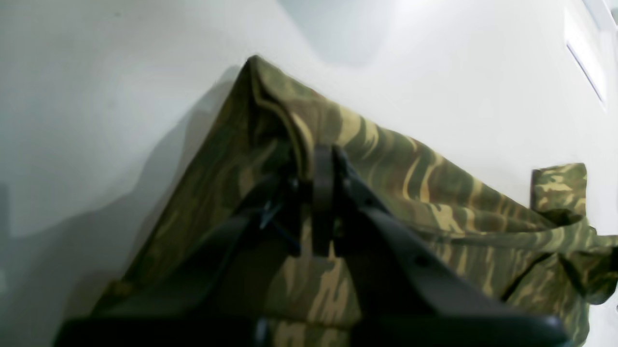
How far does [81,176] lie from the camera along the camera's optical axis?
141mm

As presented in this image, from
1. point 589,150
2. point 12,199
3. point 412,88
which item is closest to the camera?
point 12,199

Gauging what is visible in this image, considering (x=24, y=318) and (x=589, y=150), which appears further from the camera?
(x=589, y=150)

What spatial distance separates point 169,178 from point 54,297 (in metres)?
0.082

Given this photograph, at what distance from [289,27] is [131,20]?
0.341 ft

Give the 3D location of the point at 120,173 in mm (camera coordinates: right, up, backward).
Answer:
(-112, 2, -150)

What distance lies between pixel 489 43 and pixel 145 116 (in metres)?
0.381

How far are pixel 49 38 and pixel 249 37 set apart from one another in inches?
4.33

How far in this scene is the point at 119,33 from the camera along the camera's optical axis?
0.490 ft

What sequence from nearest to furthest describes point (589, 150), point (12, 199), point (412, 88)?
1. point (12, 199)
2. point (412, 88)
3. point (589, 150)

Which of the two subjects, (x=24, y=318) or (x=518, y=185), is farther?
(x=518, y=185)

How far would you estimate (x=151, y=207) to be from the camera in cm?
15.5

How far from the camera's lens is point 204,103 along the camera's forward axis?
0.172m

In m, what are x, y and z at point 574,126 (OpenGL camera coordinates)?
(0.424, 0.082, -0.420)

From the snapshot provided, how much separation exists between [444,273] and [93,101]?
0.606 ft

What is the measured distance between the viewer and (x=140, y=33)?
15.4 cm

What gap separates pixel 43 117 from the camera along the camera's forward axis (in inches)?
5.24

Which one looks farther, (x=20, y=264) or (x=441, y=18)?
(x=441, y=18)

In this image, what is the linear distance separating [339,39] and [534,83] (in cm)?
32.6

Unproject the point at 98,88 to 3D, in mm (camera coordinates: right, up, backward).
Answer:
(-120, 49, -145)

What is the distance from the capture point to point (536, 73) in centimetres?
37.1

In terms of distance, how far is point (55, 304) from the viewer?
135 mm

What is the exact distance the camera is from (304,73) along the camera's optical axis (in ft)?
0.674
